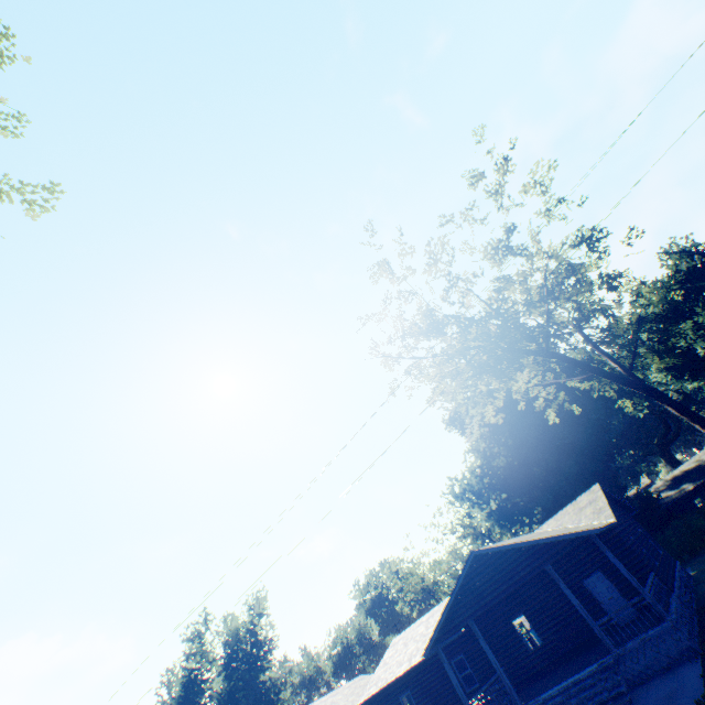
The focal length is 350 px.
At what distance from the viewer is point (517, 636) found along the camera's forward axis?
66.9 ft

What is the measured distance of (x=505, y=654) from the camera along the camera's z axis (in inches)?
808

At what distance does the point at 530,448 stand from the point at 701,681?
28681mm

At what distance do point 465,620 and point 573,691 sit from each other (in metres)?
4.96

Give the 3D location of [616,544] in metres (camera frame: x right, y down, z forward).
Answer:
(13.95, 10.16, 18.64)

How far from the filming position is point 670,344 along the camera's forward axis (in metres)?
16.7

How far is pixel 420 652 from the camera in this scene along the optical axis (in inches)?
912

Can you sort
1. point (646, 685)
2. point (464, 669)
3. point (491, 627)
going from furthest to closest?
point (464, 669) > point (491, 627) > point (646, 685)

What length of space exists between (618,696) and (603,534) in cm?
718

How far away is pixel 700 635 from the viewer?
1422 cm

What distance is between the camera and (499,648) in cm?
2080

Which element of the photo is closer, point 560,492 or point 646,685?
point 646,685

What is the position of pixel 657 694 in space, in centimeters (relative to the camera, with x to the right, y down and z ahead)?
(1038, 1165, 1201)

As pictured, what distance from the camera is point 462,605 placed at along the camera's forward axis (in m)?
18.2

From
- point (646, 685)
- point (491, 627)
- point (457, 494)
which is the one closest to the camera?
point (646, 685)

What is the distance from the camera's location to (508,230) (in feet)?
50.0

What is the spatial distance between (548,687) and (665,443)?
252 feet

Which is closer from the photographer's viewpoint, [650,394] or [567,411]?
[650,394]

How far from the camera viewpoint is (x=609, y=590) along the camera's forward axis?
18.4 meters

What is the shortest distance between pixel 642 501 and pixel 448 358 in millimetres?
33263

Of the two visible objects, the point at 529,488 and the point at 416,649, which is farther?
the point at 529,488

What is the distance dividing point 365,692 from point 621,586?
62.0 ft

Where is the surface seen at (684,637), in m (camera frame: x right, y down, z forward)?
(12.30, 10.55, 13.05)
